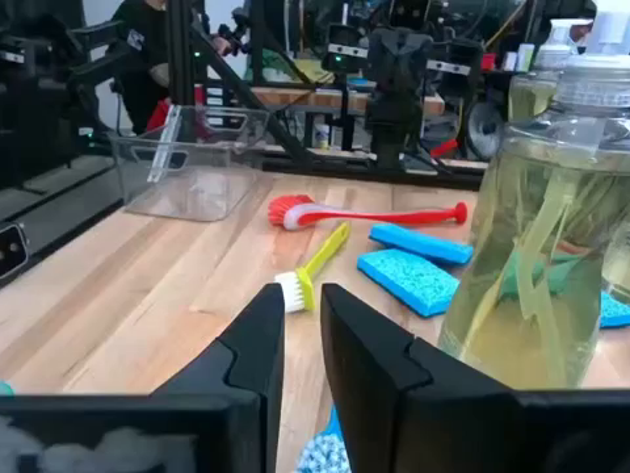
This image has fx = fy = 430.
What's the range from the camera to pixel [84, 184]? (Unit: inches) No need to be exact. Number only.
105
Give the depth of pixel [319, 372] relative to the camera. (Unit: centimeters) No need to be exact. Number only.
32
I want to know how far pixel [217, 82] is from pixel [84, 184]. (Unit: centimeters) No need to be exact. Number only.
236
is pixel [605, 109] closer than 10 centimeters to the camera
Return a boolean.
false
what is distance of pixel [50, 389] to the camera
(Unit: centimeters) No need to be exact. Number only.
28
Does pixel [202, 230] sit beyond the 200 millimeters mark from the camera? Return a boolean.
true
